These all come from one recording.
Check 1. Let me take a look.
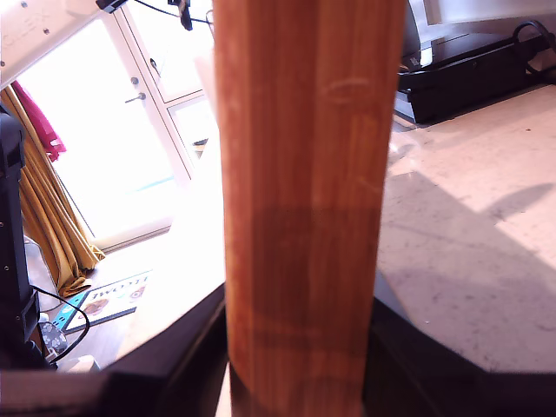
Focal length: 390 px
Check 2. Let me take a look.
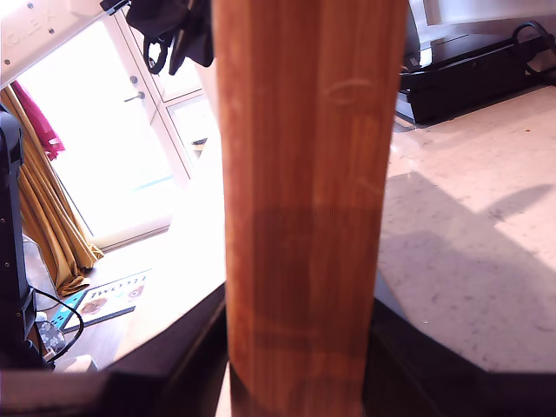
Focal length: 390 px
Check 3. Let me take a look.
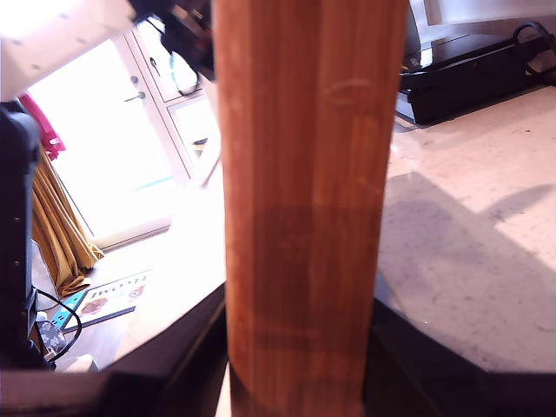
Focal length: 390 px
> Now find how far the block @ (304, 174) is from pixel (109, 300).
about 237.4 centimeters
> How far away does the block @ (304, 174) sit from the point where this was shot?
about 8.8 centimeters
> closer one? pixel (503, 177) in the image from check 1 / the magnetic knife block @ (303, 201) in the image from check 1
the magnetic knife block @ (303, 201) in the image from check 1
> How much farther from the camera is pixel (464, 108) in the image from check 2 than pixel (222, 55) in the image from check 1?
53.9 centimeters
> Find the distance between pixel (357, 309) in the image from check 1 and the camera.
about 10.1 centimeters
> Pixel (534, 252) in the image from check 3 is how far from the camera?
about 29.6 centimeters
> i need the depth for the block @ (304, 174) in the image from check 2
about 8.7 centimeters
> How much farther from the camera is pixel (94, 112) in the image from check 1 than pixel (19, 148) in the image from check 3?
211.1 centimeters
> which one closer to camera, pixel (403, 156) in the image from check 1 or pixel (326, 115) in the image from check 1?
pixel (326, 115) in the image from check 1
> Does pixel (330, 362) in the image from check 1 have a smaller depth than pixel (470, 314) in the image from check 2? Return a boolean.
true
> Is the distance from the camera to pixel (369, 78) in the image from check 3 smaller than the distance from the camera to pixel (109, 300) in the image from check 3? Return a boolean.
true
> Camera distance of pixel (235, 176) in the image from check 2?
about 8.7 centimeters
